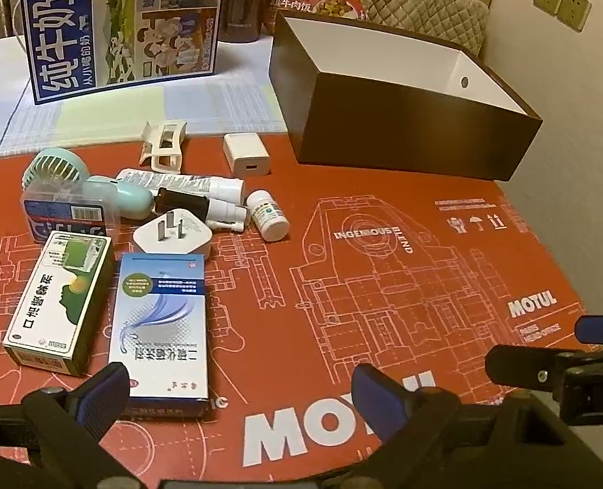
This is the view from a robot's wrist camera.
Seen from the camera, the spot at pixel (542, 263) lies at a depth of 470 millimetres.
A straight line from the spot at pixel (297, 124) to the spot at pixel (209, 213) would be 178 millimetres long.
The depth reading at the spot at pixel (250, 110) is 550 millimetres.
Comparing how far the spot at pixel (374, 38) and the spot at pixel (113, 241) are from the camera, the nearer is the spot at pixel (113, 241).
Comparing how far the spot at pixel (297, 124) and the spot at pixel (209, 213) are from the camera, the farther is the spot at pixel (297, 124).
